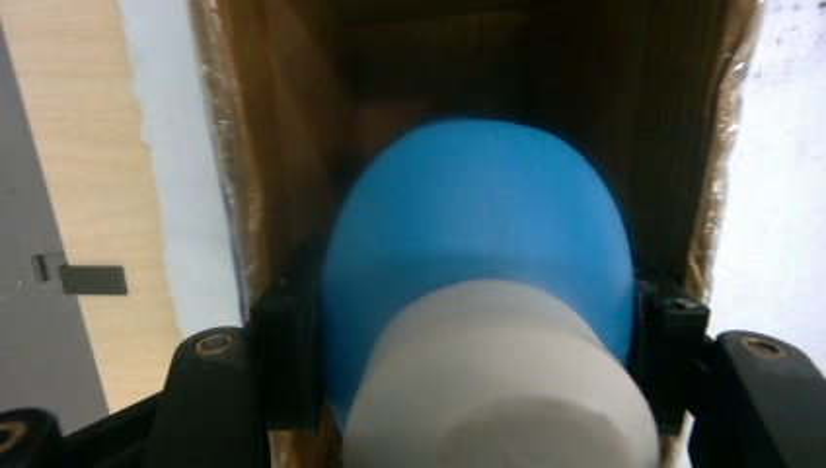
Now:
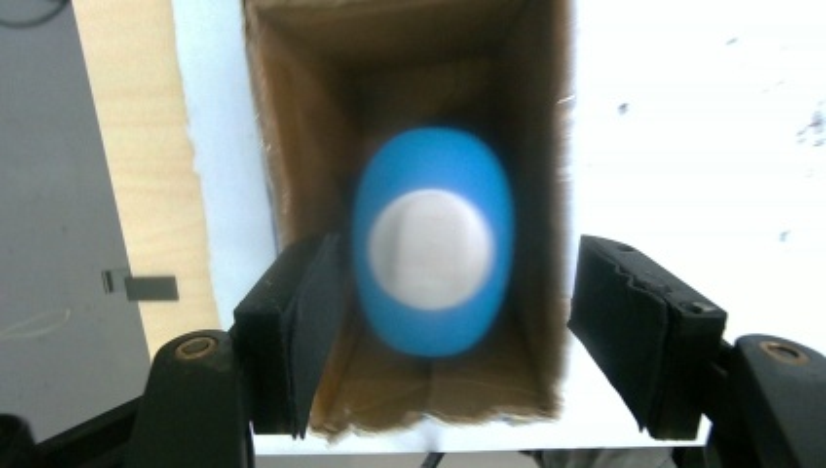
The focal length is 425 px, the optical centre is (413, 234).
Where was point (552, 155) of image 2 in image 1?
[695, 158]
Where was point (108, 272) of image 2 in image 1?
[39, 256]
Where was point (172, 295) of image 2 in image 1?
[119, 289]
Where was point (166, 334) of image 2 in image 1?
[114, 333]
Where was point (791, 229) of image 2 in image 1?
out of view
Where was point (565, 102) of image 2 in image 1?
[735, 71]
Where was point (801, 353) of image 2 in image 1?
on the gripper
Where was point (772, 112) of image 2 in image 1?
out of view
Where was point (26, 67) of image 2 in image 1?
out of view
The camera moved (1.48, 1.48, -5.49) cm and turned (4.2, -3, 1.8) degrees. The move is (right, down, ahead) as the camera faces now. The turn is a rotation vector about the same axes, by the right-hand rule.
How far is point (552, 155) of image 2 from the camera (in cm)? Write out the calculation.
Same point in image 1: (695, 158)
Lens distortion: small
Corrected for the turn = (695, 158) rotated by (-4.2, 3, -1.8) degrees = (723, 178)
Parallax in x = 723 - 552 = 171 px
Pixels from centre = 723 - 413 = 310 px
Depth = (focal length * move right - pixels from centre * move ahead) / parallax = (425 * 1.48 - 310 * (-5.49)) / 171 = (629 - (-1701.9)) / 171 = 2330.9 / 171 = 13.6 cm
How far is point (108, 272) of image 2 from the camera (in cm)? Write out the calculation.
Same point in image 1: (39, 256)
Lens distortion: small
Corrected for the turn = (39, 256) rotated by (-4.2, 3, -1.8) degrees = (76, 297)
Parallax in x = 76 - 108 = -32 px
Pixels from centre = 76 - 413 = -337 px
Depth = (focal length * move right - pixels from centre * move ahead) / parallax = (425 * 1.48 - (-337) * (-5.49)) / (-32) = (629 - 1850.13) / (-32) = -1221.13 / (-32) = 38.2 cm
